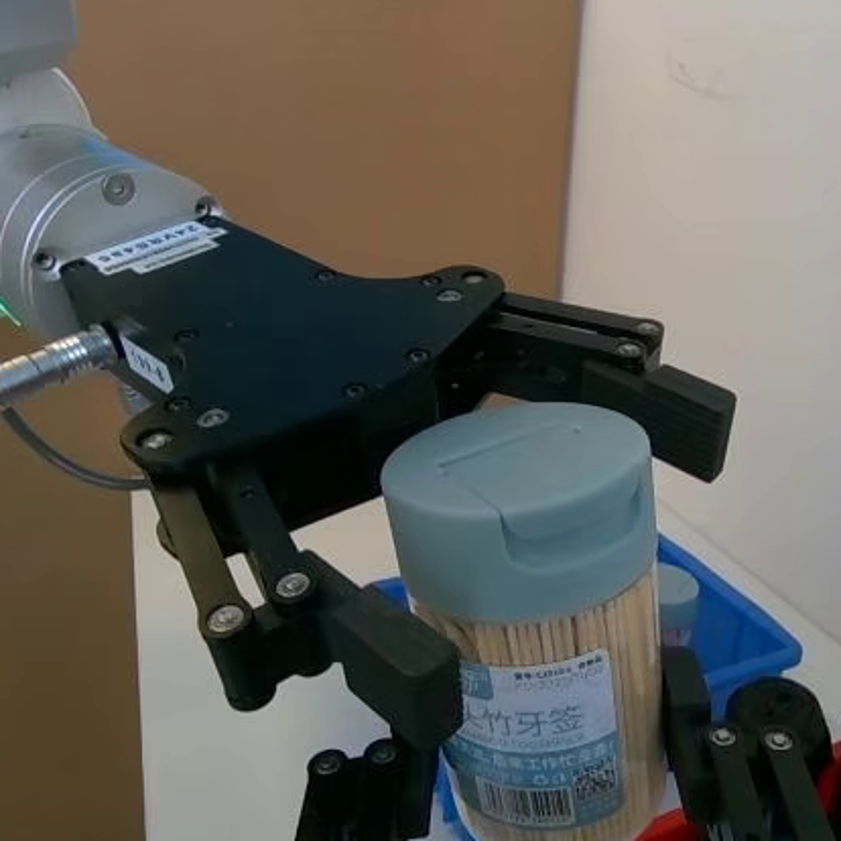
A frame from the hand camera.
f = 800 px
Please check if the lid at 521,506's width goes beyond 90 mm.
No.

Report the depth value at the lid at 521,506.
Somewhere near 12.0 cm.

